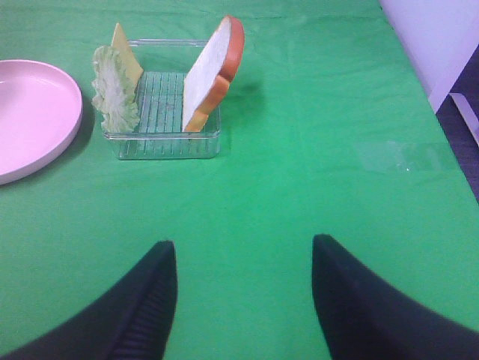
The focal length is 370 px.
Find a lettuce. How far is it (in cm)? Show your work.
Position in the image: (114, 100)
Opposite edges: (105, 45), (119, 132)
Size in pixels = √((119 - 105)² + (132 - 45)²) = 88 px
Physical size ≈ 9.8 cm
Distance = focal length × physical size / size in pixels = 370 × 9.8 / 88 = 41.2 cm
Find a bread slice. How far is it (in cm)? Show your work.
Position in the image: (210, 76)
Opposite edges: (181, 123), (242, 27)
Size in pixels = √((242 - 181)² + (123 - 27)²) = 114 px
Physical size ≈ 14.0 cm
Distance = focal length × physical size / size in pixels = 370 × 14.0 / 114 = 45.4 cm
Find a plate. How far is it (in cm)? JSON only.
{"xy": [40, 97], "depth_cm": 50.2}
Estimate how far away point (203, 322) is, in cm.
33.8
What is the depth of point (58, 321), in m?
0.332
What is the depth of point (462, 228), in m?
0.419
